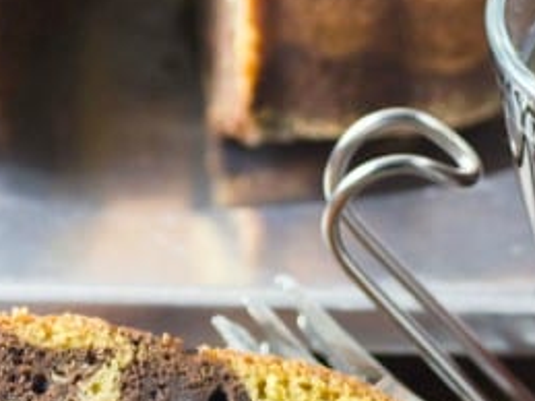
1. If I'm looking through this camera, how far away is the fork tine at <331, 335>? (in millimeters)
Roughly 561 millimeters.
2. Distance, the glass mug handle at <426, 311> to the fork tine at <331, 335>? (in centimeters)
Roughly 1.7 centimeters.
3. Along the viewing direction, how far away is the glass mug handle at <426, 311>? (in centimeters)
Roughly 56.1 centimeters.
